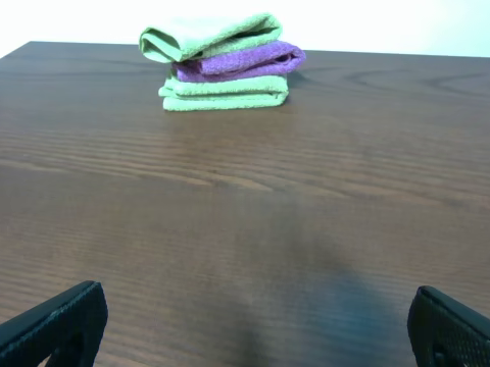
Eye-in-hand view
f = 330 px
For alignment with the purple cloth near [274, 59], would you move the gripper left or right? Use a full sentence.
The purple cloth near [274, 59] is positioned to the gripper's right.
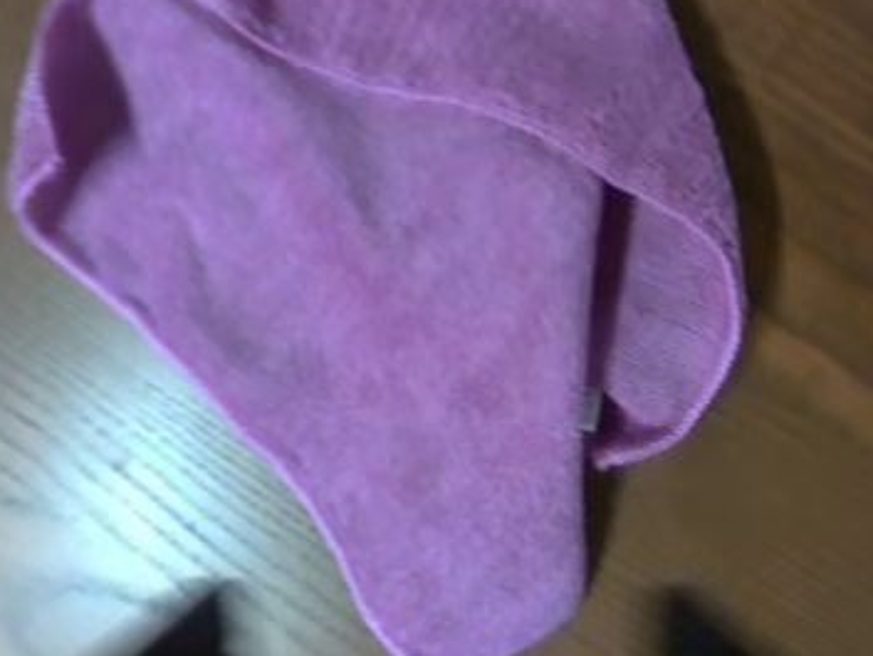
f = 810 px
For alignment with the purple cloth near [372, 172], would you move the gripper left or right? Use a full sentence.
The purple cloth near [372, 172] is positioned to the gripper's left.
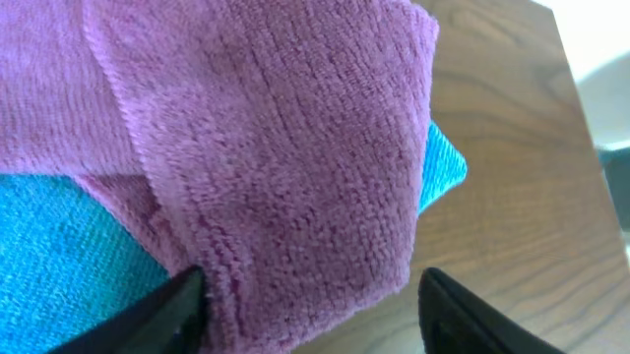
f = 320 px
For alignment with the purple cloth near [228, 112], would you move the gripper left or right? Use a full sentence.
The purple cloth near [228, 112] is positioned to the gripper's left.
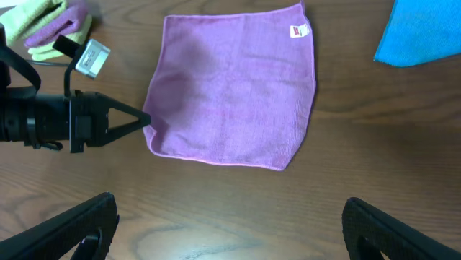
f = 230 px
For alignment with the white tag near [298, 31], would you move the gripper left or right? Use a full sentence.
The white tag near [298, 31] is positioned to the gripper's right.
